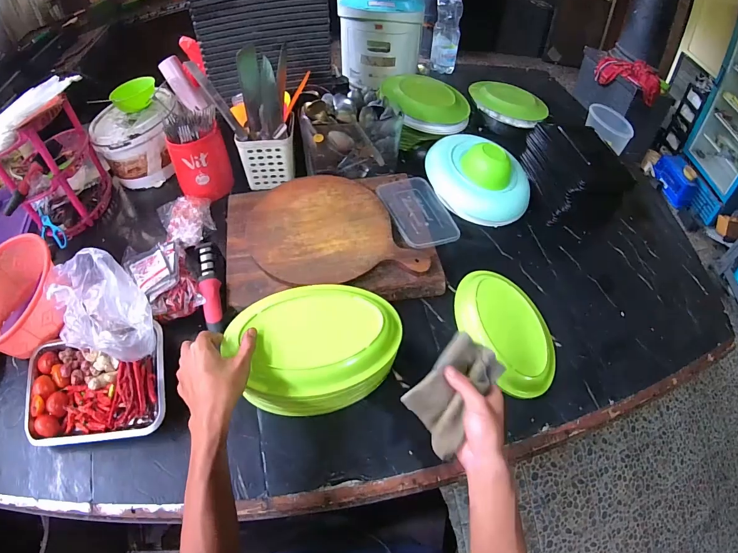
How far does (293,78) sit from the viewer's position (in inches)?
26.36

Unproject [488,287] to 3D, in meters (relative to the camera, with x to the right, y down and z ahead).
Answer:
(0.210, 0.018, 0.651)

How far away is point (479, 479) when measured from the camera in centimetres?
39.9

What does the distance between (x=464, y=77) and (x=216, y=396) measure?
125.3 cm

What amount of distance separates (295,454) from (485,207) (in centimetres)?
57.0

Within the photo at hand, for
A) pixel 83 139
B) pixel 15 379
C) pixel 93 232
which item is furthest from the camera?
pixel 93 232

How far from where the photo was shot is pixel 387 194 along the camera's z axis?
747 mm

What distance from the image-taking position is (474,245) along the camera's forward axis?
0.745 m

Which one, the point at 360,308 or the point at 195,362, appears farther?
the point at 360,308

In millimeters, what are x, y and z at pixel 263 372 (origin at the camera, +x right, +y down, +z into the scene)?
(-131, 122, 461)

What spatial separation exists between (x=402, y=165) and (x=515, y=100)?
39.2cm

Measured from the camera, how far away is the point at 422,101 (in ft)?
2.736

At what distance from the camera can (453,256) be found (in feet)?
2.386

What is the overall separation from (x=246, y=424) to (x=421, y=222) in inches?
18.53

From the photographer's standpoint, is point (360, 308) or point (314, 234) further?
point (314, 234)

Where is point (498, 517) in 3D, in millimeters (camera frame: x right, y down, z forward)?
(167, 281, 376)

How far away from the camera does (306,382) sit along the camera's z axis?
1.528 ft

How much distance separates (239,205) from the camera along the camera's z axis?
2.329ft

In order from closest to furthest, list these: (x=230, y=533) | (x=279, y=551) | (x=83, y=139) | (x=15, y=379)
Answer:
(x=230, y=533) → (x=279, y=551) → (x=15, y=379) → (x=83, y=139)

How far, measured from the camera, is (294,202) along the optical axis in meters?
0.712

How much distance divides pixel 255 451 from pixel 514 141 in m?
0.958

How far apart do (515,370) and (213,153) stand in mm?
677

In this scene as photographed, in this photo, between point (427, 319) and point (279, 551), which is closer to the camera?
point (279, 551)
